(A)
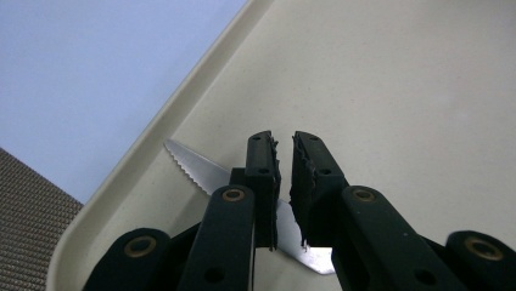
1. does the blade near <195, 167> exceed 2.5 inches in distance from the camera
Yes
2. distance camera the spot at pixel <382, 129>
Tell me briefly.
I'd estimate 5.7 inches.
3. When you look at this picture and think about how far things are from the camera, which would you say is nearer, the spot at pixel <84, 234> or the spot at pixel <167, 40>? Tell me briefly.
The spot at pixel <84, 234>, by the look of it.
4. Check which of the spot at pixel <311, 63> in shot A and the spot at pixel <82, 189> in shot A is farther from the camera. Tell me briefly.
The more distant is the spot at pixel <311, 63> in shot A.
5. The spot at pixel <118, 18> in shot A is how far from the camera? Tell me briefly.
The depth is 6.5 inches.
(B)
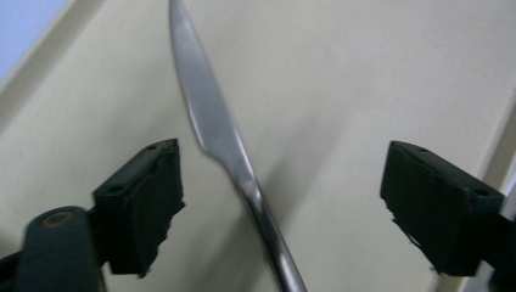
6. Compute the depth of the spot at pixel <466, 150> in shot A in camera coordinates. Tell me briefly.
Close to 5.7 inches.
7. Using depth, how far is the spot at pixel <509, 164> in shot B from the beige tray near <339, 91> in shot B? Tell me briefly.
It's about 4.6 inches.
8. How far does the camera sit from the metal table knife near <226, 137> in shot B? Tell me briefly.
I'd estimate 6.1 inches.
